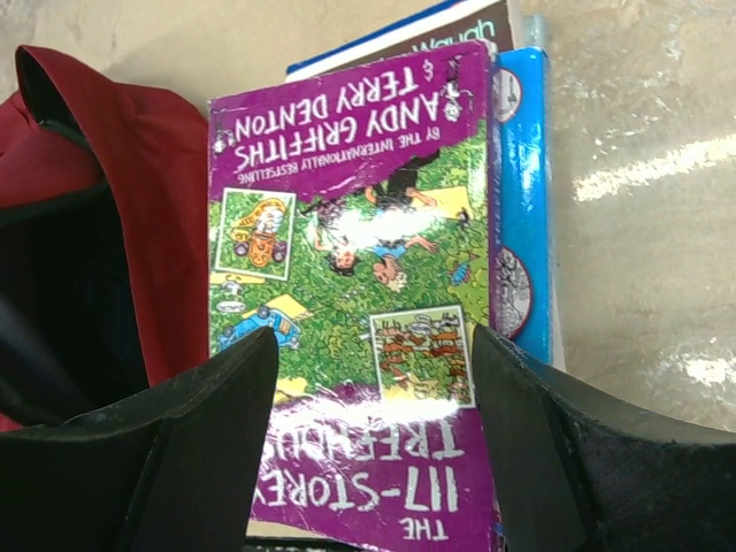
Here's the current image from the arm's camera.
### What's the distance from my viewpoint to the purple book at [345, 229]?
Around 18.6 cm

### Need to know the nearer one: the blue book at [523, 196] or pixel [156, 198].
The blue book at [523, 196]

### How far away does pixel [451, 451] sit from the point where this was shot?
Around 17.1 cm

